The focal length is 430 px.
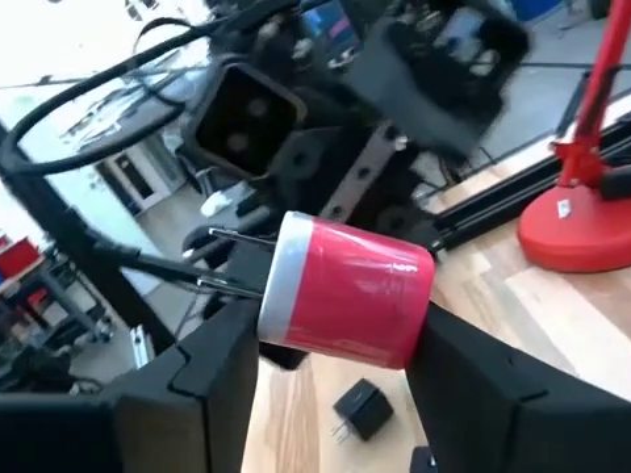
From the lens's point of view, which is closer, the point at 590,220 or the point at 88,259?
the point at 590,220

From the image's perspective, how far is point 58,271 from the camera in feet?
12.414

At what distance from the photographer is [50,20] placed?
3593 mm

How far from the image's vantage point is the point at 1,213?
3.856 m

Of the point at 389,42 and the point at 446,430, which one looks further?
the point at 389,42

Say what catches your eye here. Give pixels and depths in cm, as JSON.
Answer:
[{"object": "red plug adapter", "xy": [350, 302], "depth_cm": 8.8}]

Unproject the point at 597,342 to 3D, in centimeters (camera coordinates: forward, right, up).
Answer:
(33.6, 21.5, -8.1)

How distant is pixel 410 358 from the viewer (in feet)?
0.312

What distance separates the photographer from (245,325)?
0.085m

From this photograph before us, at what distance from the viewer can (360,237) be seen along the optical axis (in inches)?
3.78

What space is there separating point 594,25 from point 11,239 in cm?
582.6

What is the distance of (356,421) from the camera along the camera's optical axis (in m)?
0.361

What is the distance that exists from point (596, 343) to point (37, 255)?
12.821 ft

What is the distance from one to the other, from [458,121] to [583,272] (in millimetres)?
316

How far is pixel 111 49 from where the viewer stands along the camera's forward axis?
12.535ft

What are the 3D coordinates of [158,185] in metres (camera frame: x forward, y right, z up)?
(4.818, -1.807, 0.581)

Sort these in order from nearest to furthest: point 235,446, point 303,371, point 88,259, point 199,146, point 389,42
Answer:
point 235,446 → point 389,42 → point 199,146 → point 303,371 → point 88,259

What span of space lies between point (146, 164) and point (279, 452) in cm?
483.3
